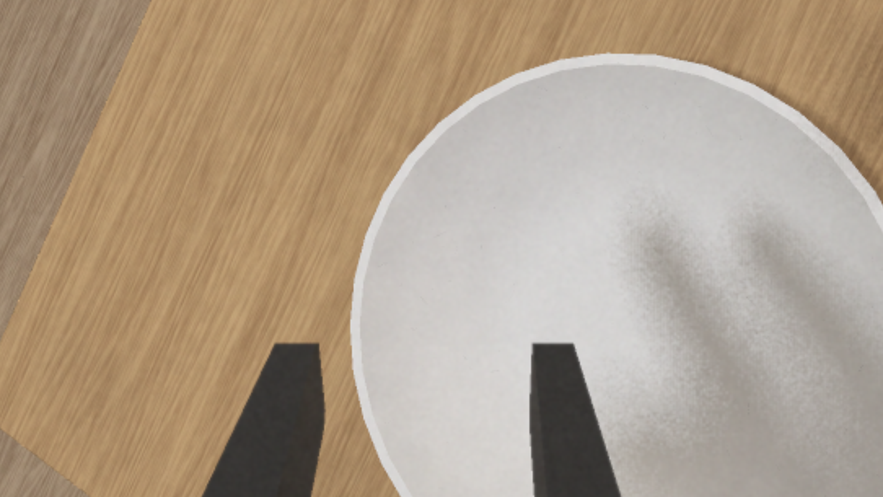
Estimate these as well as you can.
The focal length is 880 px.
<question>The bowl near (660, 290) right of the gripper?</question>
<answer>yes</answer>
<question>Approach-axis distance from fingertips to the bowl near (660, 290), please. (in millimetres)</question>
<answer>143 millimetres</answer>
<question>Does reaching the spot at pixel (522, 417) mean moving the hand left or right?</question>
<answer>right</answer>
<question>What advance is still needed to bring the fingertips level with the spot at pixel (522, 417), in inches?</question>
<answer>5.1 inches</answer>
